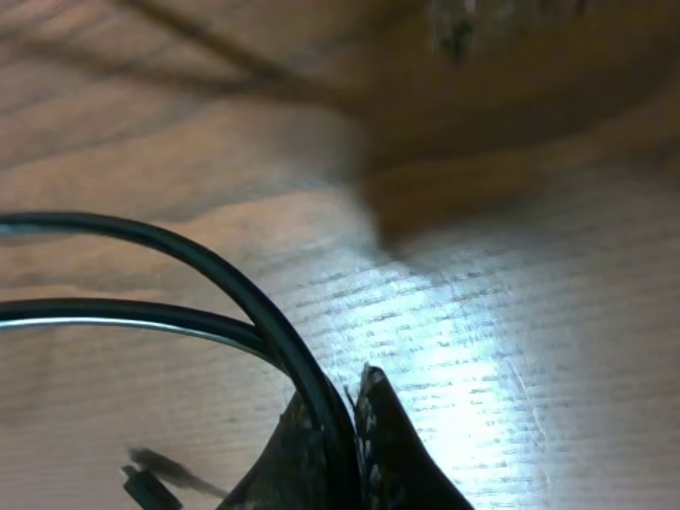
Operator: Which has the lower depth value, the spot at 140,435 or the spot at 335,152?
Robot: The spot at 335,152
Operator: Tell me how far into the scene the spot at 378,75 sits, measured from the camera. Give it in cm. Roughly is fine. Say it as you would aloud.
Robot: Eleven centimetres
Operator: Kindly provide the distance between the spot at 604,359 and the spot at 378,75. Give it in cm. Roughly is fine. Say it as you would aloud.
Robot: Nine centimetres
